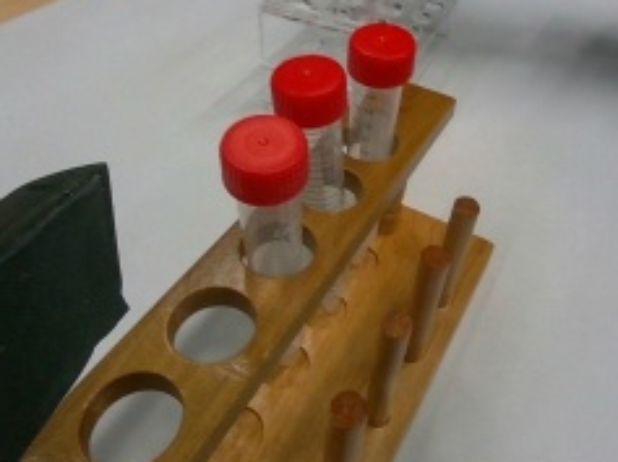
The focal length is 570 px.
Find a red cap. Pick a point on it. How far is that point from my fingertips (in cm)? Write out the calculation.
Where the fingertips would meet: at (389, 202), depth ~ 11.4 cm
Red cap: at (262, 147), depth ~ 13.1 cm
Forward = object depth - fingertip depth = 13.1 - 11.4 = 1.7 cm
Right of the fingertips ~ -2.8 cm
Down from the fingertips ~ -1.2 cm
Straight-line distance = sqrt(forward**2 + right**2 + down**2) = sqrt(1.7**2 + (-2.8)**2 + (-1.2)**2) = 3.5 cm
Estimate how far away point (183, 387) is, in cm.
13.4
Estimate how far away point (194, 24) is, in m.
0.445
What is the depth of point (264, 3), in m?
0.320
